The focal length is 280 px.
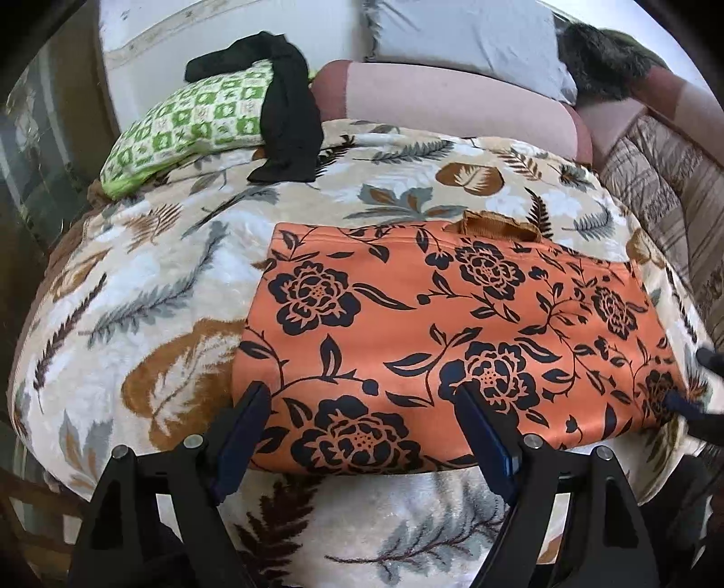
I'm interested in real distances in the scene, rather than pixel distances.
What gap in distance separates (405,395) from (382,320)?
6.1cm

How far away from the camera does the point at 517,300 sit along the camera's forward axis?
23.1cm

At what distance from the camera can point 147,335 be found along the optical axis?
0.719ft

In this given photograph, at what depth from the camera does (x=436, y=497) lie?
14.8 centimetres

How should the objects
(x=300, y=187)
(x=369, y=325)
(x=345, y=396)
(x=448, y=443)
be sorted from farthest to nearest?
(x=300, y=187), (x=369, y=325), (x=345, y=396), (x=448, y=443)

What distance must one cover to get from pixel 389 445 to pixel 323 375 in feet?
0.205

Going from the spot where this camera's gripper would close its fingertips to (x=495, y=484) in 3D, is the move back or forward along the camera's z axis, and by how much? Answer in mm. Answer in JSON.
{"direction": "back", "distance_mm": 64}

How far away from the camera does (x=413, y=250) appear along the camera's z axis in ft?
0.846

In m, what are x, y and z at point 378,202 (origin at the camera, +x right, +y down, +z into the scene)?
(0.025, -0.151, 0.367)

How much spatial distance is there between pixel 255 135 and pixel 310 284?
0.396 metres

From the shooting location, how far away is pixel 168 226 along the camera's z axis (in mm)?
350

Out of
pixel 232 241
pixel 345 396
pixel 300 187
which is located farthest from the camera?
pixel 300 187

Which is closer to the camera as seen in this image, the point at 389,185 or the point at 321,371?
the point at 321,371

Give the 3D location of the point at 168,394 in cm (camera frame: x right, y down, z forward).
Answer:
(-16.1, 7.0, 18.4)

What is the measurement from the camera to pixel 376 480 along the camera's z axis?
6.20 inches

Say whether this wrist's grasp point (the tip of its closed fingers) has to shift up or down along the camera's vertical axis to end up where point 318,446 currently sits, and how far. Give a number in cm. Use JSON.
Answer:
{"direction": "down", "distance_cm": 4.7}

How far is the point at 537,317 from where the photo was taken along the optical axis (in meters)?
0.211

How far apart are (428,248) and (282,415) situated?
198 mm

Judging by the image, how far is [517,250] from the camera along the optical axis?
0.894 feet

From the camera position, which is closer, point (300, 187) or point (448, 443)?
point (448, 443)

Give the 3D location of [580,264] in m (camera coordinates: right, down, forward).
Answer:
(0.271, -0.057, 0.260)

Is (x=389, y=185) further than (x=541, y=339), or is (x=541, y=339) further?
(x=389, y=185)

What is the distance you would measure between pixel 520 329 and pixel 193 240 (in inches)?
14.36

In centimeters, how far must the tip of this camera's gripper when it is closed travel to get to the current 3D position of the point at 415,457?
6.1

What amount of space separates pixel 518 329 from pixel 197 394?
26.2 cm

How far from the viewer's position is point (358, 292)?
0.730 ft

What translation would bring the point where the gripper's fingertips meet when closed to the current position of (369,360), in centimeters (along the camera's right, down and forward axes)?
(0.6, -0.1, 5.5)
